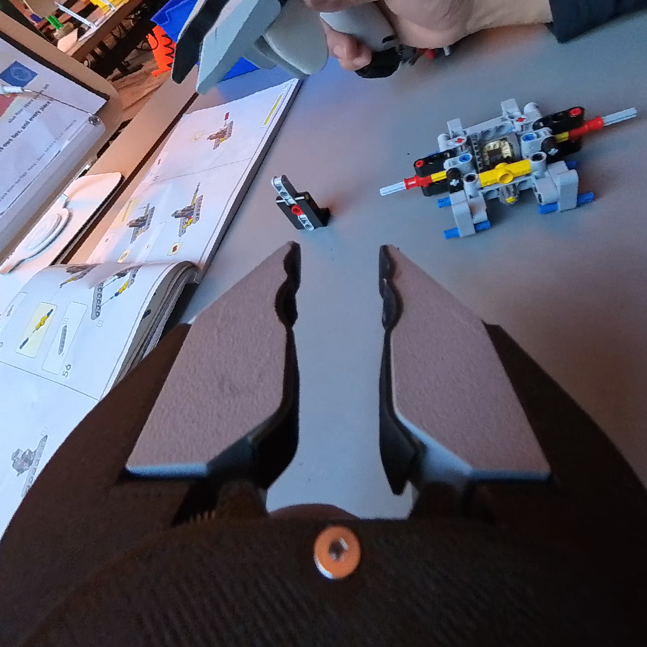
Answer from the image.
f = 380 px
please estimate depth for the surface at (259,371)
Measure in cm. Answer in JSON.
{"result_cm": 8.4}
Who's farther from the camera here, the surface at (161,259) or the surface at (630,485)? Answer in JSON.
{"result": "surface at (161,259)"}
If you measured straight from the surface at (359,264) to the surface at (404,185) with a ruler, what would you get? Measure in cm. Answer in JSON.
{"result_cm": 5.5}
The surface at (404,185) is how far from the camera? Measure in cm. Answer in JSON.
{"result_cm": 22.2}
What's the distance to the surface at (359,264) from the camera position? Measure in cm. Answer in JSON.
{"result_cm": 23.4}
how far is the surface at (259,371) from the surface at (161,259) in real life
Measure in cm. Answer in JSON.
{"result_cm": 29.9}
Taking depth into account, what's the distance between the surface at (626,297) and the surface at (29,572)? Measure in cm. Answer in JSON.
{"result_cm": 19.5}
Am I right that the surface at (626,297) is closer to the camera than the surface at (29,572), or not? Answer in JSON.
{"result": false}
